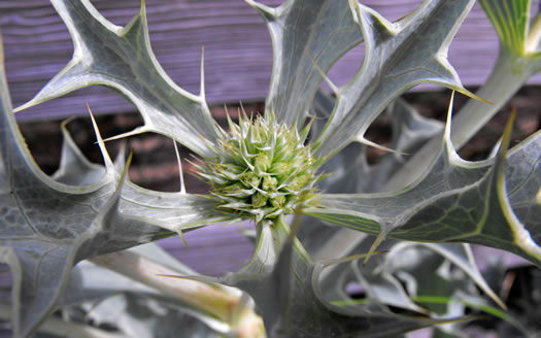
[request] check: width of the spiky flower head at x=261, y=169 < 10 mm?
A: No
B: Yes
[reply] A
